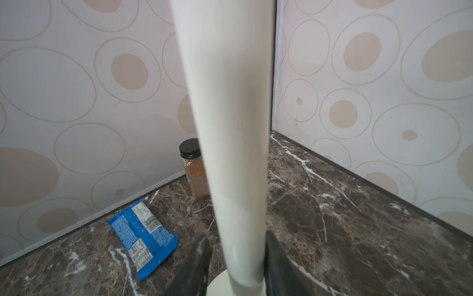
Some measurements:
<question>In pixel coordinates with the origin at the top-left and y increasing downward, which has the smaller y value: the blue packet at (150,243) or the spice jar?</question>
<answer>The spice jar.</answer>
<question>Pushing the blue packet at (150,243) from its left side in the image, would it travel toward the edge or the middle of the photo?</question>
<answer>The middle.</answer>
